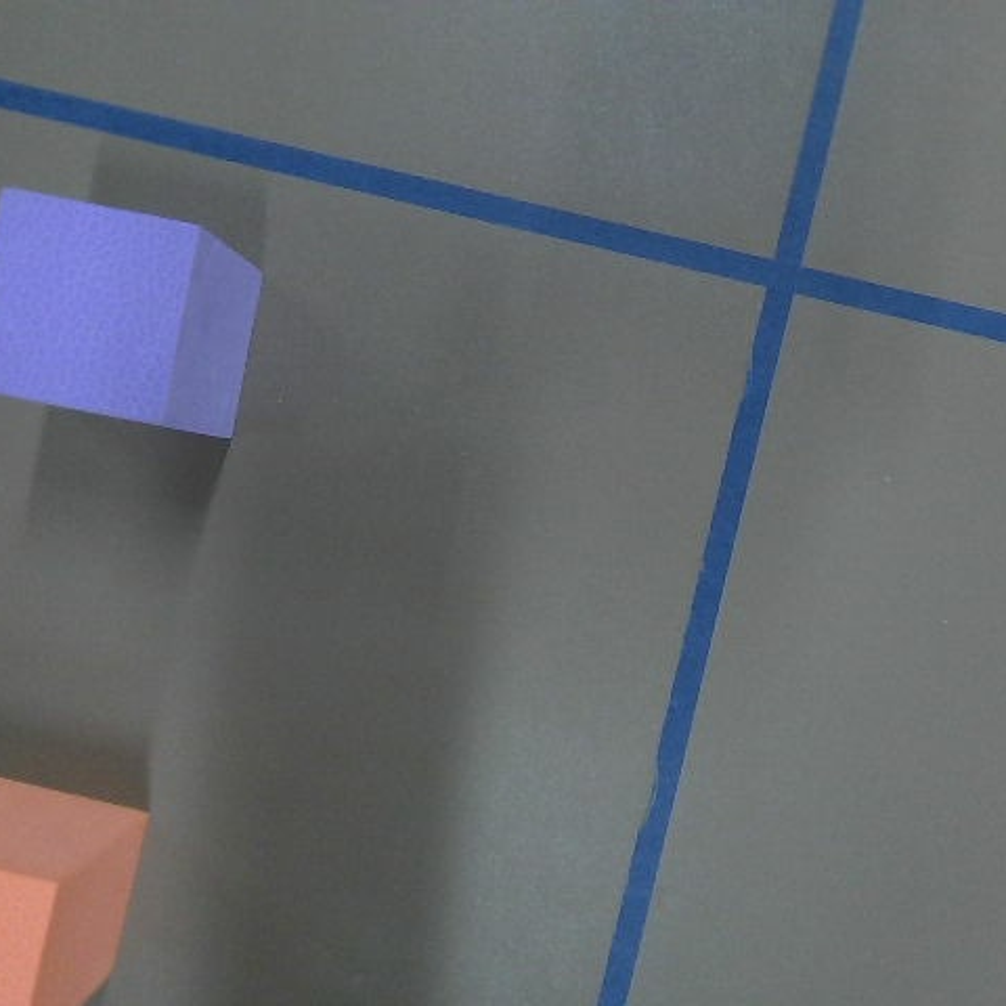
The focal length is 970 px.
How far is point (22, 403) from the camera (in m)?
0.346
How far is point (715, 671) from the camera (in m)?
0.350
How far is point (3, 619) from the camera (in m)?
0.346
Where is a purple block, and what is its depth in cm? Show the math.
Position in the image: (114, 313)
Edges: (96, 411), (136, 211)
Span in the image = √((136 - 96)² + (411 - 211)²) = 204 px
Real span ≈ 6.0 cm
Distance = focal length · real span / span in the image = 970 · 6.0 / 204 = 28.5 cm
